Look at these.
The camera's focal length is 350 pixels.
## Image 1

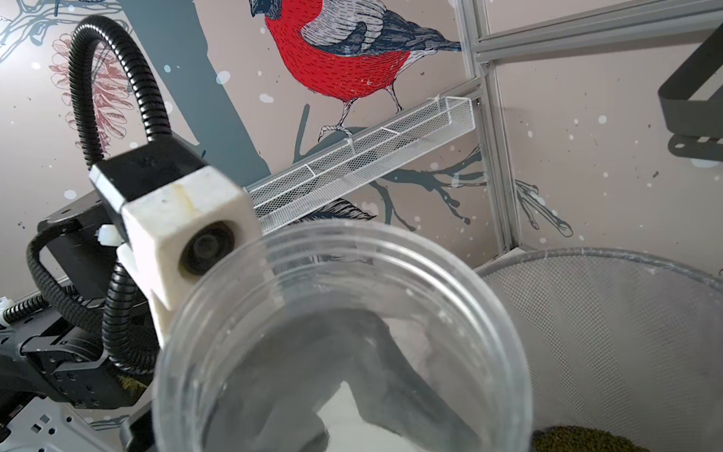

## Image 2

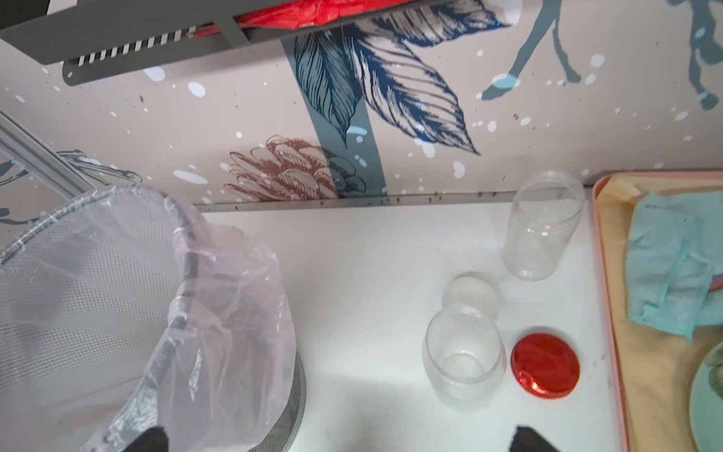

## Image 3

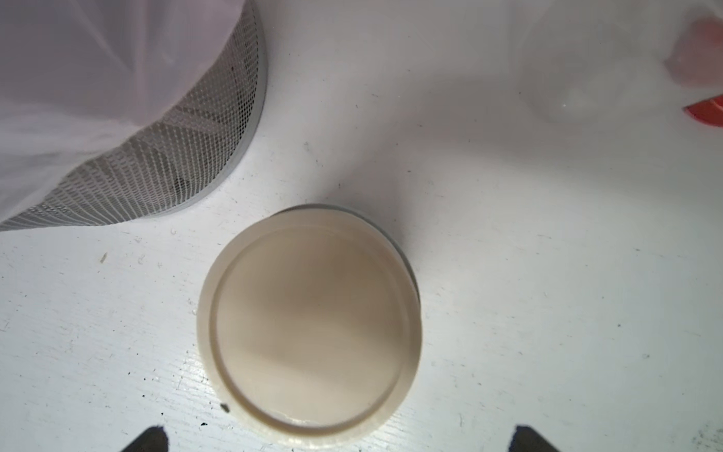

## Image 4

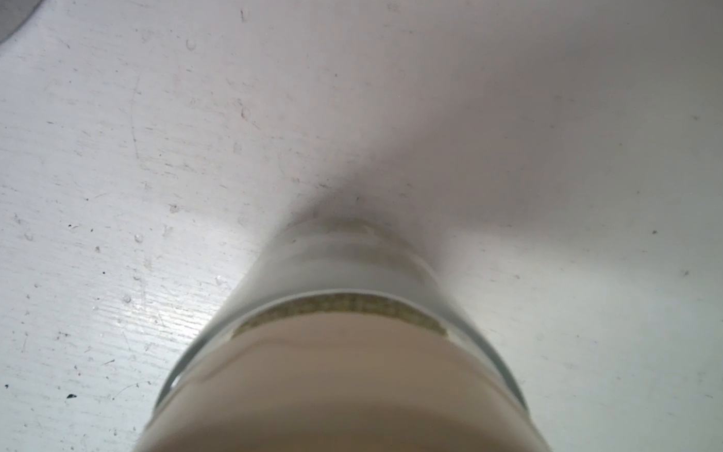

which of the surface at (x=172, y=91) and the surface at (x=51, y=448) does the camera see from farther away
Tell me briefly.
I think the surface at (x=51, y=448).
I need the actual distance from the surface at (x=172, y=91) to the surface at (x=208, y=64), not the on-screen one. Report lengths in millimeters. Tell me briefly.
My estimate is 19 millimetres.
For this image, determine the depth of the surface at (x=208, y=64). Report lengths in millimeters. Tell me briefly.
I'd say 141 millimetres.
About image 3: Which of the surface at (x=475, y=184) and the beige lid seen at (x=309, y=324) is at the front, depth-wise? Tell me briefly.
The beige lid seen at (x=309, y=324) is nearer.
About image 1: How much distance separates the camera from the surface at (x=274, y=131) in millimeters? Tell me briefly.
That's 639 millimetres.
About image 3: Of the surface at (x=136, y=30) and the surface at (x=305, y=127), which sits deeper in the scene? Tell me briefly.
The surface at (x=305, y=127) sits farther back.
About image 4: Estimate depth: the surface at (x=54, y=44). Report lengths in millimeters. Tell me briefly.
That's 135 millimetres.
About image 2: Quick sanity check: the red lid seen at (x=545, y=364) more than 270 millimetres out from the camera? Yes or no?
yes
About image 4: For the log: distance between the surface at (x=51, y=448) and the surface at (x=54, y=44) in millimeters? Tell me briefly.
approx 187 millimetres
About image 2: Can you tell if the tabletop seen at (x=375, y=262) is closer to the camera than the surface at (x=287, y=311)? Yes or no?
no
